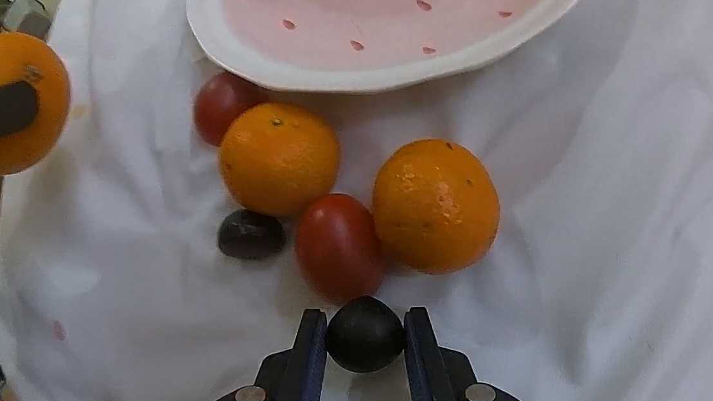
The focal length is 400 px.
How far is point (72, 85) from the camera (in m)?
0.18
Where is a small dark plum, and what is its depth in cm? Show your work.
Position in the image: (365, 337)
Opposite edges: (338, 364), (391, 310)
Apparent size = sqrt((391 - 338)**2 + (364 - 310)**2) = 76 px
Physical size ~ 2.4 cm
Distance from the camera = focal length * physical size / apparent size = 400 * 2.4 / 76 = 12.6 cm
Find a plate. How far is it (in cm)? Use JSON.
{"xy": [411, 0], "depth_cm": 16.1}
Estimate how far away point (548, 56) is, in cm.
13.6
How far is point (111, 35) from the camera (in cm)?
18.1
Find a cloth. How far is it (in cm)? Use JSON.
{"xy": [686, 151], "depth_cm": 10.8}
